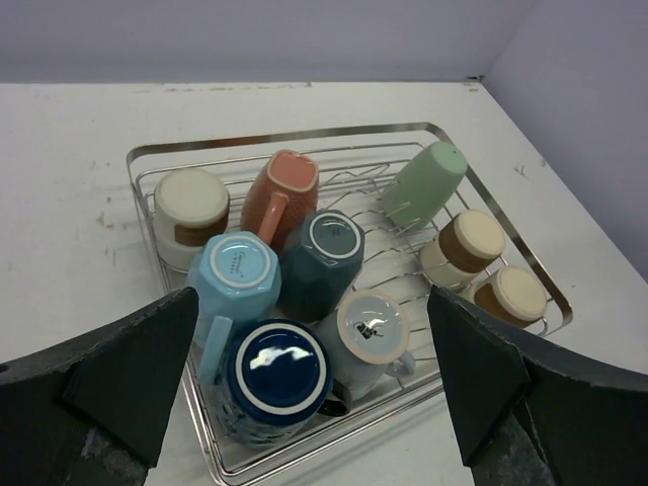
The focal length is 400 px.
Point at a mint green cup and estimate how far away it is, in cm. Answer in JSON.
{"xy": [419, 191], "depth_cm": 48.7}
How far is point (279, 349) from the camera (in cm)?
30.5
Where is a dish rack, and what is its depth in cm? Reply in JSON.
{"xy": [358, 159], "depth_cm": 62.2}
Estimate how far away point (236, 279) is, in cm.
29.9
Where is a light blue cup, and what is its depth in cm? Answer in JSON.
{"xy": [235, 275], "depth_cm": 30.1}
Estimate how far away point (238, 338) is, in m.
0.30
